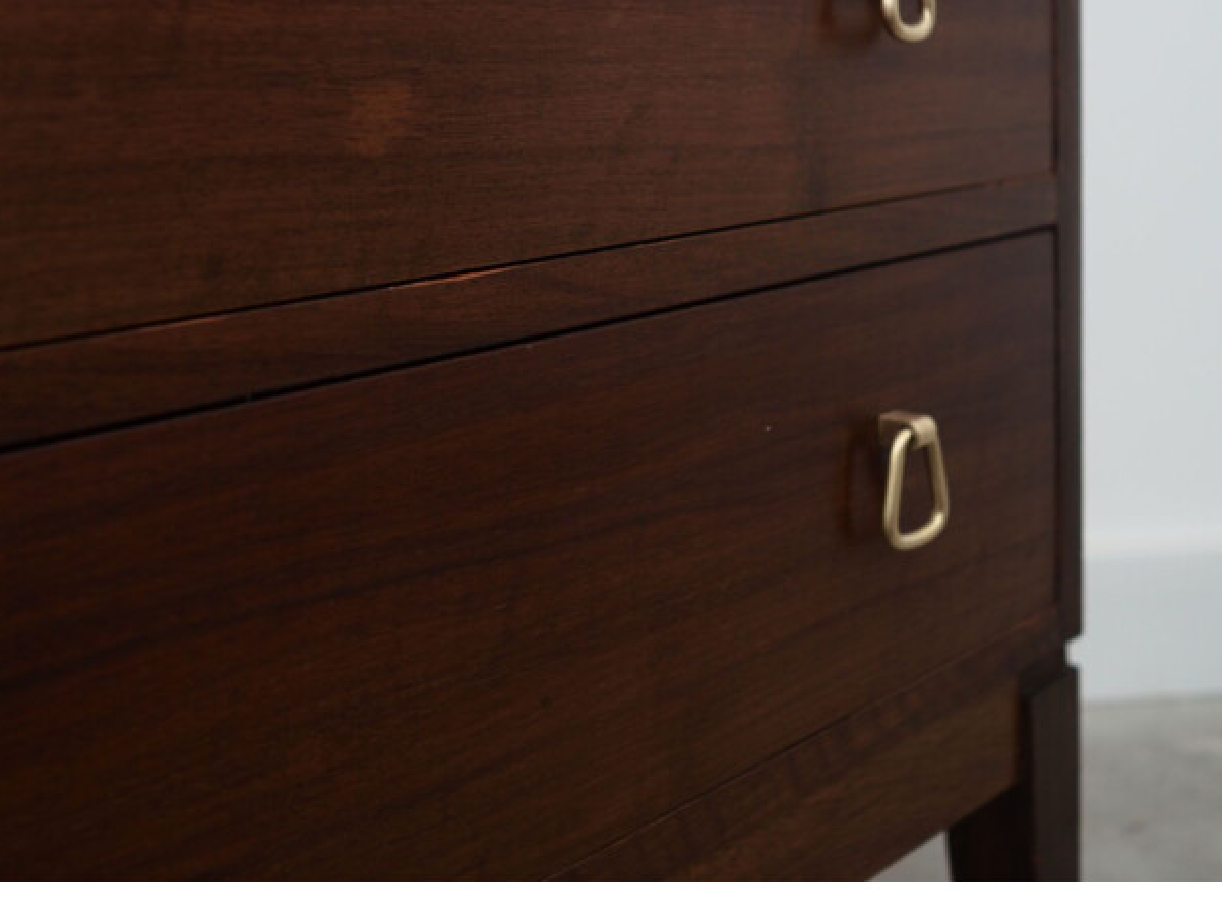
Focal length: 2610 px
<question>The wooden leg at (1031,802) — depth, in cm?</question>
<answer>approx. 113.1 cm</answer>
